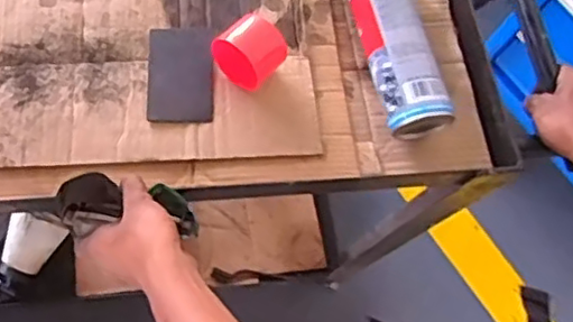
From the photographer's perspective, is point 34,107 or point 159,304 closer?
point 159,304

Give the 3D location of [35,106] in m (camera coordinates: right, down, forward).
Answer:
(-0.265, -0.057, 0.690)

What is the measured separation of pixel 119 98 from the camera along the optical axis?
2.320 feet

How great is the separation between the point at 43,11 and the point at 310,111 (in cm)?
31.9

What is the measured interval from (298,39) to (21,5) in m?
0.319

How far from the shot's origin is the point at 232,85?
0.732 meters

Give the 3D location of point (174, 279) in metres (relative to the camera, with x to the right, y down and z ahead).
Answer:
(-0.088, 0.090, 0.532)

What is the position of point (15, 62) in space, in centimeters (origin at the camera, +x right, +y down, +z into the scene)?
(-29.7, -10.7, 70.8)

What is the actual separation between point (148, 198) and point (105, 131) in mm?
117

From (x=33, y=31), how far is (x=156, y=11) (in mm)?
141

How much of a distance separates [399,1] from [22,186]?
439 millimetres

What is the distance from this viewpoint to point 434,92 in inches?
27.77

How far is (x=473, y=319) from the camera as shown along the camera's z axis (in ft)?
5.005

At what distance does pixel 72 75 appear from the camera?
710mm

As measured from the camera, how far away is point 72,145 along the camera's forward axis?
2.239 feet

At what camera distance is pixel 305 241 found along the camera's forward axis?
1478 mm

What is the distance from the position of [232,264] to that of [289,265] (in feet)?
0.387

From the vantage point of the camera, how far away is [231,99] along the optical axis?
0.728 metres

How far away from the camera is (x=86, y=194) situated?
2.079ft
